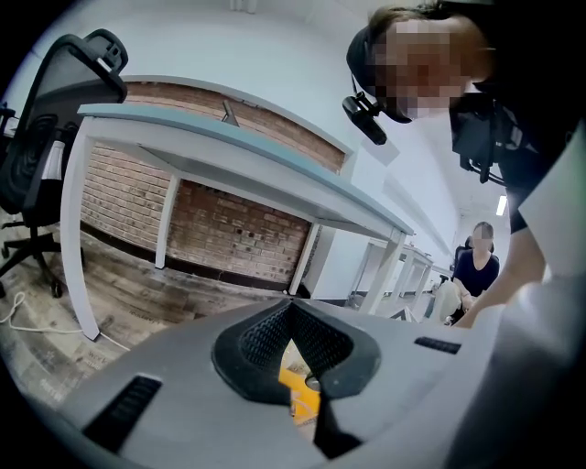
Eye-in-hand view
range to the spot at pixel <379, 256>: 1549 millimeters
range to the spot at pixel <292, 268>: 1182 millimeters
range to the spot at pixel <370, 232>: 535 millimeters
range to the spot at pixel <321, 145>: 1091 millimeters
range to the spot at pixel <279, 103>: 792 millimeters
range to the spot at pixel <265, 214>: 1030 millimeters
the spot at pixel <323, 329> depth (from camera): 70 millimeters
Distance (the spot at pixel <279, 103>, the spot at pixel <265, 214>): 843 millimeters
